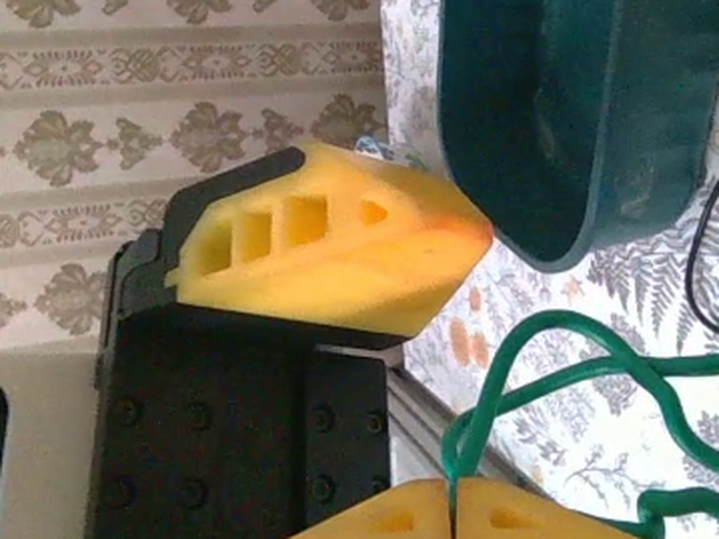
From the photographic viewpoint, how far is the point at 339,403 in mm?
191

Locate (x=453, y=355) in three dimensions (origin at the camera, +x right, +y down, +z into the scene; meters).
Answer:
(0.079, 0.071, 0.649)

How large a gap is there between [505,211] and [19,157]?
0.506 metres

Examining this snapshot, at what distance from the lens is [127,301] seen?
17.1cm

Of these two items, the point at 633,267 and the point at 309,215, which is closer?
the point at 309,215

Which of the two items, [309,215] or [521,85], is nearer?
[309,215]

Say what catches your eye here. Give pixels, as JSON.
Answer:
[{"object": "thin green cable", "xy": [695, 411]}]

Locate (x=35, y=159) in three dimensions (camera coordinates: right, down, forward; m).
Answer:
(-0.290, -0.100, 0.729)

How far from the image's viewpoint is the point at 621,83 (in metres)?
0.273

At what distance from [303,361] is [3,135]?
2.045 ft

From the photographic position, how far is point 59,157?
2.407ft

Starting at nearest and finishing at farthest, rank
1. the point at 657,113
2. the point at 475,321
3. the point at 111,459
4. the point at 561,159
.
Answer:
the point at 111,459 < the point at 657,113 < the point at 561,159 < the point at 475,321

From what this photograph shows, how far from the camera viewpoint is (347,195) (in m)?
0.136

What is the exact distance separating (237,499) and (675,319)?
0.257m

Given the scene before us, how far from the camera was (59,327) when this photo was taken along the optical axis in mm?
762

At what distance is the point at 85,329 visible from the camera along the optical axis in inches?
30.29

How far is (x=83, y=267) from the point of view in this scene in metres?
0.758

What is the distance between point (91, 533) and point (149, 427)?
0.86 inches
